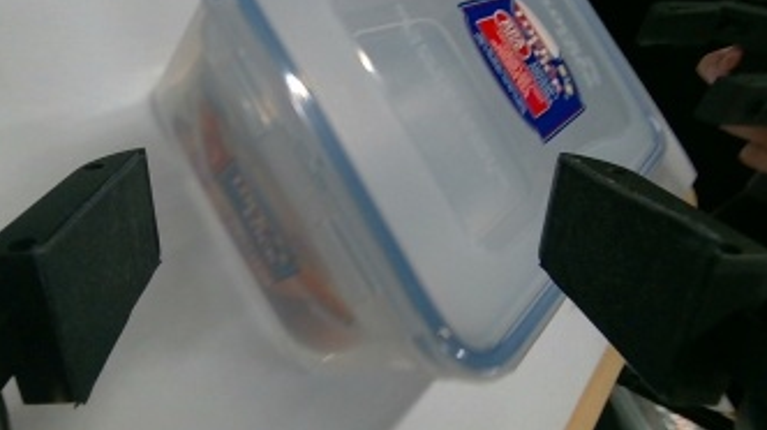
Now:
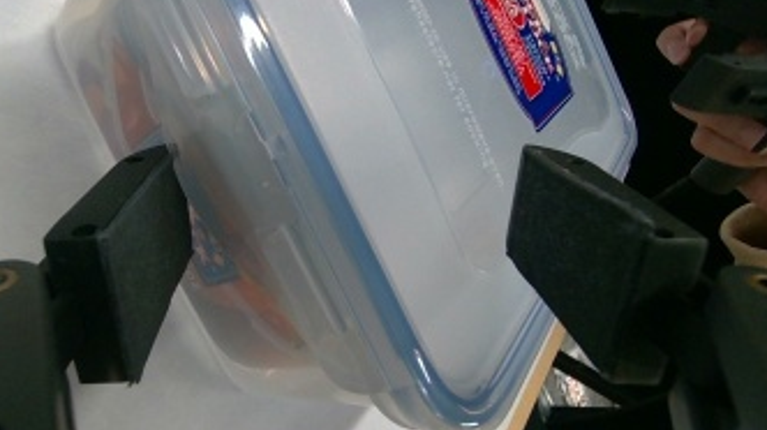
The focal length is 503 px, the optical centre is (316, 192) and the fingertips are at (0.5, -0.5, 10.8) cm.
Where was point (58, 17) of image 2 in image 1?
[158, 85]
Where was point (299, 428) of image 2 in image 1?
[360, 407]
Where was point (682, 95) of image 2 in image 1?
[705, 110]
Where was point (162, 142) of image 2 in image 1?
[236, 170]
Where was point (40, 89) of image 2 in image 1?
[145, 140]
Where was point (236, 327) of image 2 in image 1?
[300, 313]
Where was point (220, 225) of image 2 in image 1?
[284, 229]
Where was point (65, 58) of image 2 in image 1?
[164, 116]
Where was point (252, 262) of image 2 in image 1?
[308, 254]
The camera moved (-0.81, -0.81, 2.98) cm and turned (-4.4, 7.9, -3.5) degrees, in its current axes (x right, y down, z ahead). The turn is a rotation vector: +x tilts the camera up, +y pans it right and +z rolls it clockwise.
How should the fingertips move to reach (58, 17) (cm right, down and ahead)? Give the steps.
In image 1: (158, 85)
Lens distortion: small
With the camera's turn undone = (158, 85) rotated by (4.4, -7.9, 3.5) degrees = (82, 24)
Disparity in x = 82 - 58 = 24 px
Pixels from centre = 82 - 316 = -234 px
Depth = (focal length * move right - pixels from centre * move ahead) / disparity = (503 * (-0.81) - (-234) * 2.98) / 24 = (-407.43 - (-697.32)) / 24 = 289.89 / 24 = 12.1 cm
Right of the camera = (x - centre x) * depth / focal length = (58 - 316) * 12.1 / 503 = -6.2 cm
Down from the camera = (y - centre y) * depth / focal length = (17 - 192) * 12.1 / 503 = -4.2 cm
Offset = (right, down, depth) - fingertips = (-6.2, -4.2, 12.1) - (0.5, -0.5, 10.8) = (-6.7, -3.7, 1.3) cm
If I closed now, would that point be between the fingertips? no
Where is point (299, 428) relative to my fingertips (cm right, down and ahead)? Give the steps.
In image 1: (360, 407)
Lens distortion: small
With the camera's turn undone = (360, 407) rotated by (4.4, -7.9, 3.5) degrees = (279, 363)
Disparity in y = 363 - 428 = -65 px
Pixels from centre = 363 - 192 = 171 px
Depth = (focal length * move down - pixels from centre * move ahead) / disparity = (503 * (-0.81) - 171 * 2.98) / (-65) = (-407.43 - 509.58) / (-65) = -917.01 / (-65) = 14.1 cm
Right of the camera = (x - centre x) * depth / focal length = (299 - 316) * 14.1 / 503 = -0.5 cm
Down from the camera = (y - centre y) * depth / focal length = (428 - 192) * 14.1 / 503 = 6.6 cm
Offset = (right, down, depth) - fingertips = (-0.5, 6.6, 14.1) - (0.5, -0.5, 10.8) = (-1.0, 7.1, 3.3) cm
If I closed now, would that point be between the fingertips? no
